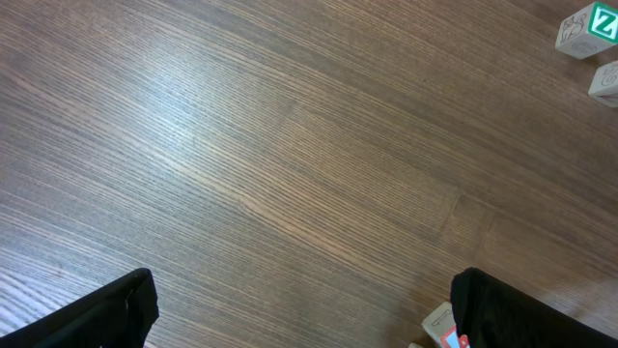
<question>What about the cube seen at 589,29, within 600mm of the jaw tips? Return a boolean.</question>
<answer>true</answer>
